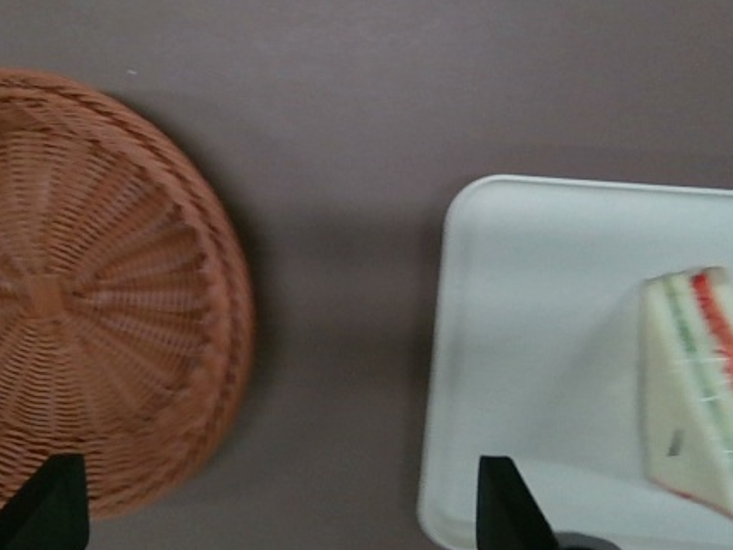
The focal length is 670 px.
### how far away is the surface at (386, 60) from the camera in this shot
[A] 28.0 inches
[B] 16.1 inches
[B] 16.1 inches

### Let me know the depth of the surface at (148, 290).
[A] 31.8 inches
[B] 17.2 inches
[C] 9.3 inches
[B] 17.2 inches

### What's the depth to the surface at (526, 528)?
[A] 4.6 inches
[B] 3.2 inches
[A] 4.6 inches

### From this vantage point, how far off is the surface at (620, 314)?
[A] 28.7 inches
[B] 17.3 inches
[C] 10.4 inches
[D] 6.3 inches
[B] 17.3 inches

### Which is nearer to us in this shot, the surface at (65, 540) or the surface at (598, 391)?
[A] the surface at (65, 540)
[B] the surface at (598, 391)
[A] the surface at (65, 540)

